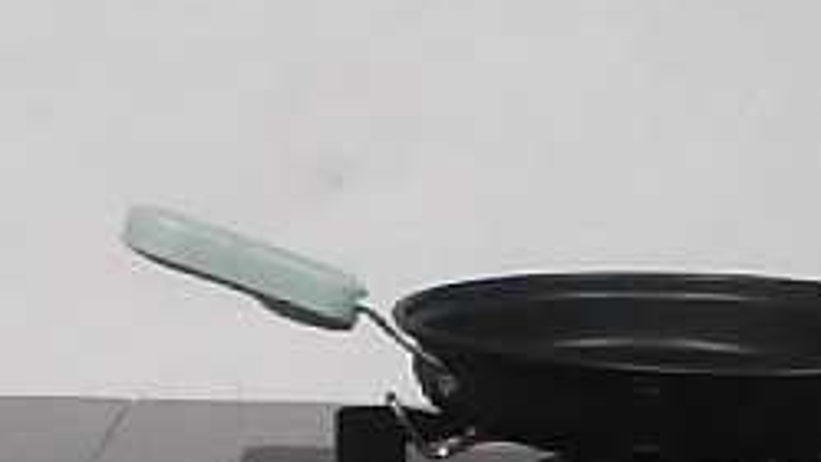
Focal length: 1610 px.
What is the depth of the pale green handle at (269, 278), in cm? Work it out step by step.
True size ≈ 6.6 cm
Edge pixels: (123, 228), (370, 313)
Size in the image = √((370 - 123)² + (313 - 228)²) = 261 px
Depth = focal length · true size / size in the image = 1610 · 6.6 / 261 = 40.7 cm
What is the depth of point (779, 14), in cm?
69.7
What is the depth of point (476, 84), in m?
0.70
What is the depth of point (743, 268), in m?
0.73
